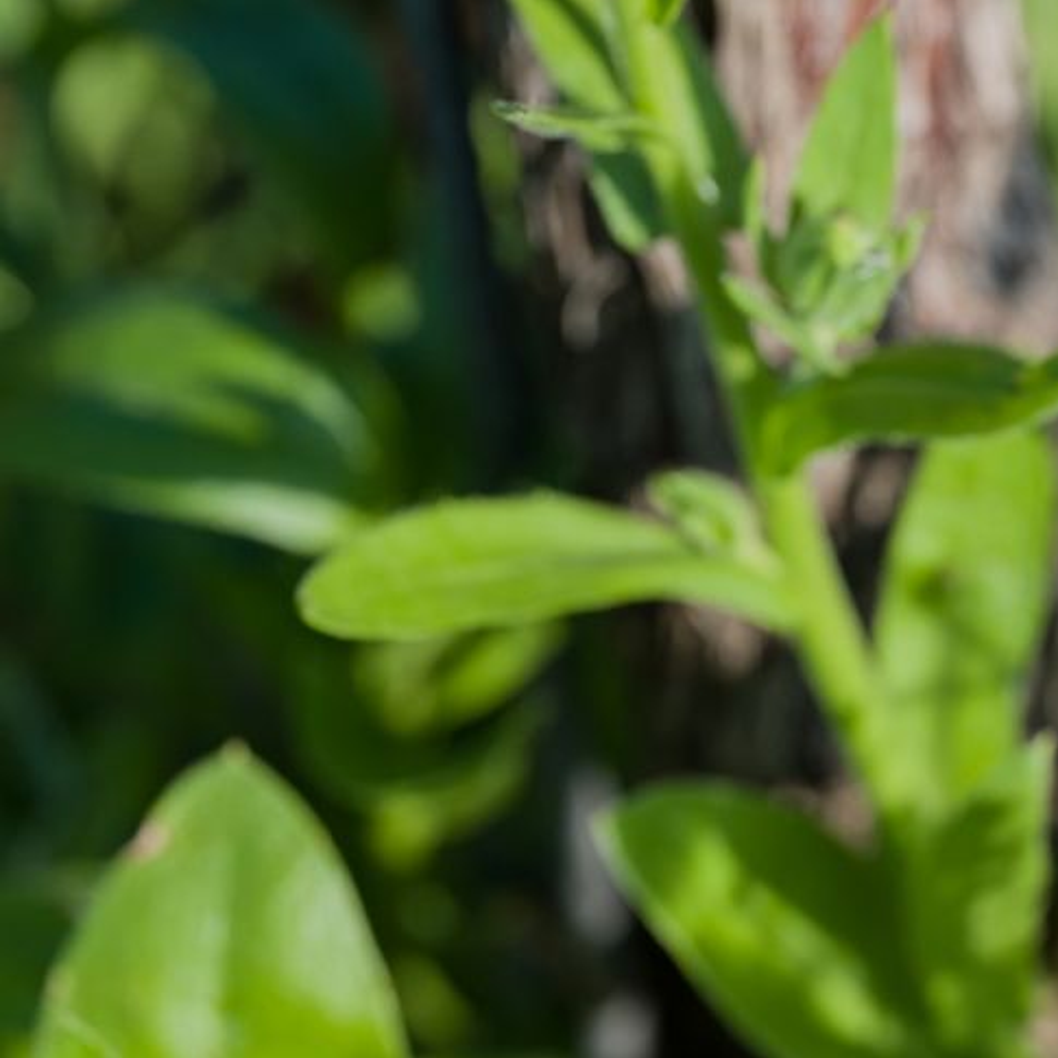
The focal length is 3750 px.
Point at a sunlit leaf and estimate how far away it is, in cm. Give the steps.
Pixel: (965, 607)
Edges: (930, 808), (995, 437)
Size in the image = sqrt((995 - 930)^2 + (808 - 437)^2) = 377 px
Real size: about 3.2 cm
Depth = focal length * real size / size in the image = 3750 * 3.2 / 377 = 31.8 cm
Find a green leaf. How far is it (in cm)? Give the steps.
Pixel: (522, 568)
Edges: (304, 581), (766, 563)
Size in the image = sqrt((766 - 304)^2 + (581 - 563)^2) = 462 px
Real size: about 3.6 cm
Depth = focal length * real size / size in the image = 3750 * 3.6 / 462 = 29.2 cm
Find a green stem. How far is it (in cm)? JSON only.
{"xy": [727, 321], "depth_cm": 28.9}
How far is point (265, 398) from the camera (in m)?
0.340
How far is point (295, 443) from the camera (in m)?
0.337
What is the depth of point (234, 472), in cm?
33.1
